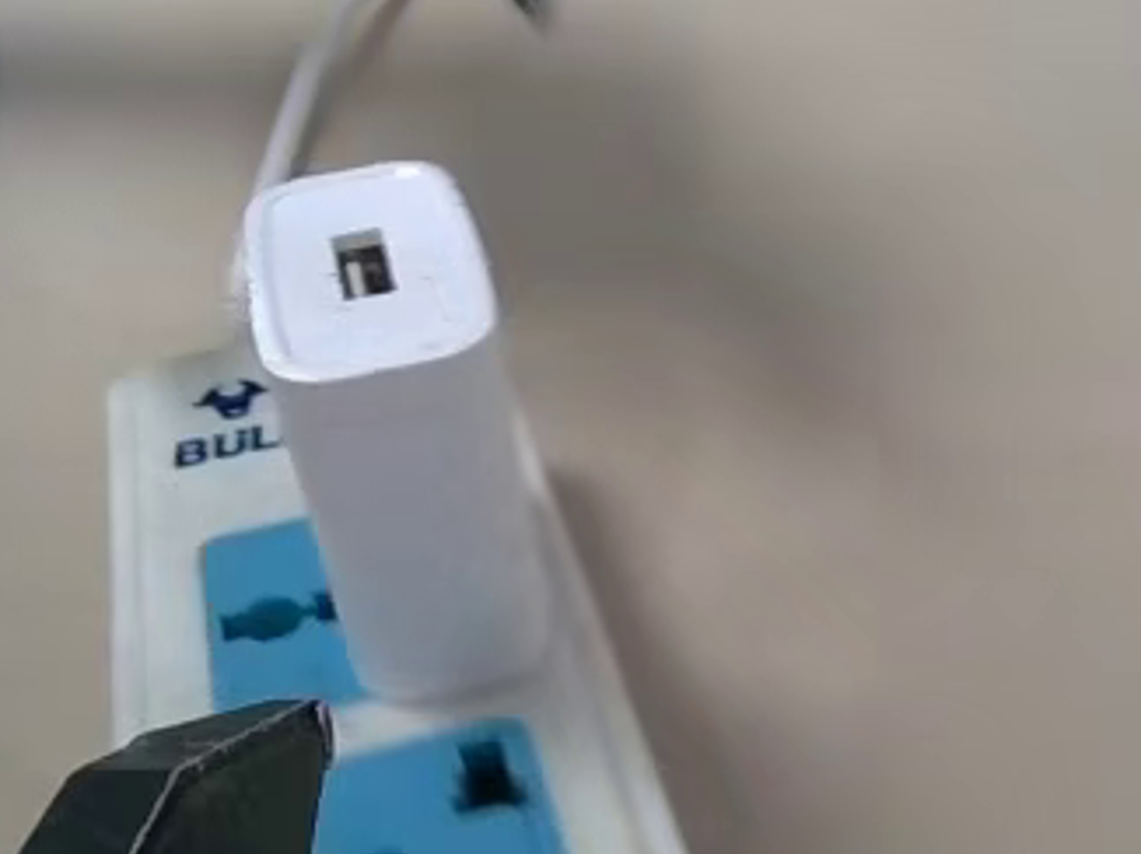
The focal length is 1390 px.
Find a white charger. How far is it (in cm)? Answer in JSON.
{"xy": [362, 260], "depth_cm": 14.7}
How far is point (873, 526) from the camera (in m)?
0.21
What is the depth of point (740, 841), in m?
0.17
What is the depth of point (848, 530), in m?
0.21
